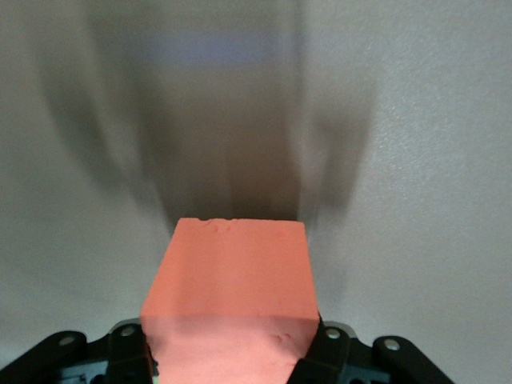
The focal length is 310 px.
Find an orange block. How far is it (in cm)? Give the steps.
Pixel: (230, 311)
Opposite edges: (145, 301), (315, 301)
Apparent size = 315 - 145 = 170 px
Real size ≈ 5.9 cm
Distance from the camera = focal length * real size / apparent size = 310 * 5.9 / 170 = 10.8 cm
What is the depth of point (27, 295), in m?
0.247
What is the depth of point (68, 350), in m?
0.100
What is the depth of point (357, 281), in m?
0.176
